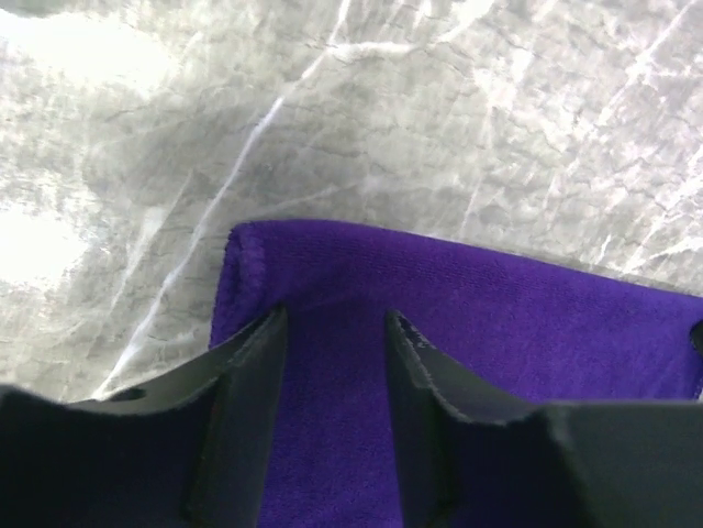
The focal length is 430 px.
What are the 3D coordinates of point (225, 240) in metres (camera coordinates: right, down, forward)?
(-0.040, -0.009, 0.139)

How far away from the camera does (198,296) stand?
141mm

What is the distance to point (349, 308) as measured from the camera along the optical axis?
0.15 m

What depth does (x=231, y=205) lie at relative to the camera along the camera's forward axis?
0.14m

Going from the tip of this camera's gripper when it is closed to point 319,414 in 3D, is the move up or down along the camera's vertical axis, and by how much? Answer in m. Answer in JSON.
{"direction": "down", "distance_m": 0.038}

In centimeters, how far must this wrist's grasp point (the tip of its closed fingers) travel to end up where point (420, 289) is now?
3.6

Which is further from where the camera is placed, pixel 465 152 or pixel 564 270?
pixel 564 270

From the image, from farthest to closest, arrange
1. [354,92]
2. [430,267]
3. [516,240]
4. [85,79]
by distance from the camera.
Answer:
[516,240] > [430,267] > [354,92] > [85,79]

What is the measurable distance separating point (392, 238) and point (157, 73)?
0.09 metres

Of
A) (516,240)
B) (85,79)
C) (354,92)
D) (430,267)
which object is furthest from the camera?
(516,240)

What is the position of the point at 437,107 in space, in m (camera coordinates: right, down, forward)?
(0.032, -0.057, 0.154)

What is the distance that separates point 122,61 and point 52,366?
0.09m

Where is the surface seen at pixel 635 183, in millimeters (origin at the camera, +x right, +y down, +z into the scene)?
(139, -41, 207)

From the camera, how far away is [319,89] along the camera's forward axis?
13.6cm

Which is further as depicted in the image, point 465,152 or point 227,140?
point 465,152

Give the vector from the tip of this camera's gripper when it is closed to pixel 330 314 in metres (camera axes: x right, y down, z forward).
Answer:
(-0.001, -0.001, 0.001)

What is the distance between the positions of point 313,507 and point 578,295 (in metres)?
0.15

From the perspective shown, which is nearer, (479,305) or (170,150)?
(170,150)

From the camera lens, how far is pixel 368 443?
17.8cm

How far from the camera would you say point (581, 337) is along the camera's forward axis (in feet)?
0.69

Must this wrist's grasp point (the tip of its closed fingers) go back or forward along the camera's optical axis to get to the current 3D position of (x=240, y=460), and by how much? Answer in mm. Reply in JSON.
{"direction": "back", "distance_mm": 58}

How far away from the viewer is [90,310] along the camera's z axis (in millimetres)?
130

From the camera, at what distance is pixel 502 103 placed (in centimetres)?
16.4

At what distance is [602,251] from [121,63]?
0.22 metres

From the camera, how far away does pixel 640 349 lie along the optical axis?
236mm

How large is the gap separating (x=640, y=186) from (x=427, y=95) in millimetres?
131
